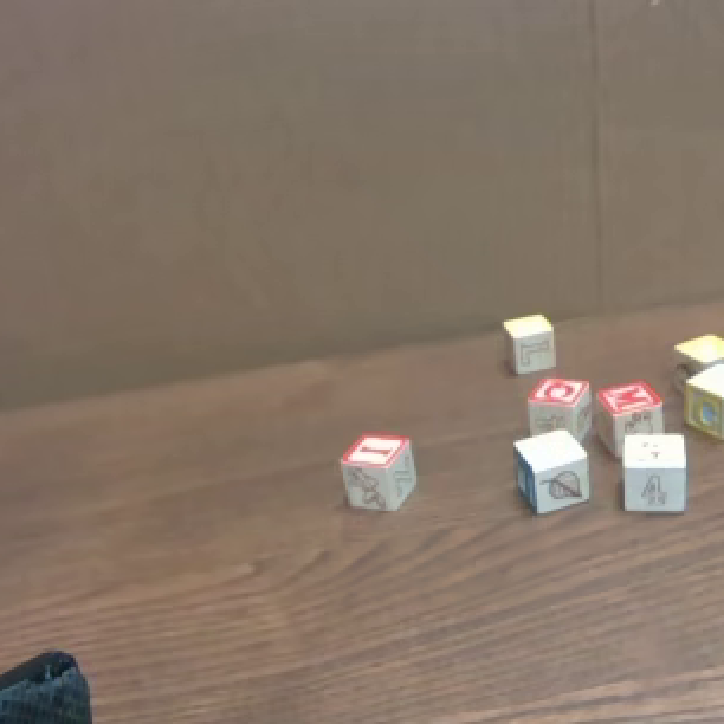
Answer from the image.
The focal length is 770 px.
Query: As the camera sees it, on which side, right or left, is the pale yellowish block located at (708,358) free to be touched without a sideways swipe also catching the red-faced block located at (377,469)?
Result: right
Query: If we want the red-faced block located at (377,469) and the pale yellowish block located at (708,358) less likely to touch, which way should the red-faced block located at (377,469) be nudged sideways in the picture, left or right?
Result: left
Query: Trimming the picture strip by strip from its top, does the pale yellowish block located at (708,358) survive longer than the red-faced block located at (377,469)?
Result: no
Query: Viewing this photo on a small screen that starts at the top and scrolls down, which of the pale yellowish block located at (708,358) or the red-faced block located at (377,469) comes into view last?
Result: the red-faced block
